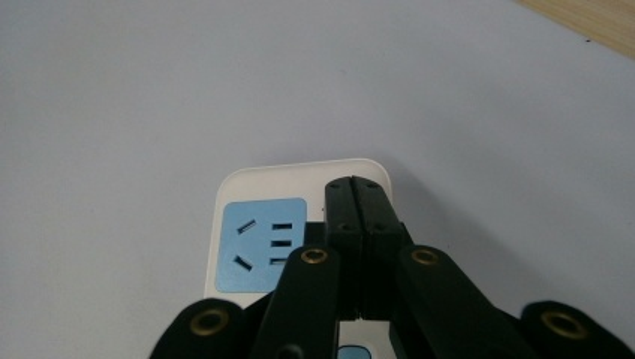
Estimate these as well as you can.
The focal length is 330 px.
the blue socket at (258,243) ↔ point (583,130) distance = 14.1 cm
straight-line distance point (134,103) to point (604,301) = 25.5 cm
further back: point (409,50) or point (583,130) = point (409,50)
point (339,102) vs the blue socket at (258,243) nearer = the blue socket at (258,243)
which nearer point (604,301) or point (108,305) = point (604,301)
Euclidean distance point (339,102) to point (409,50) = 4.6 cm
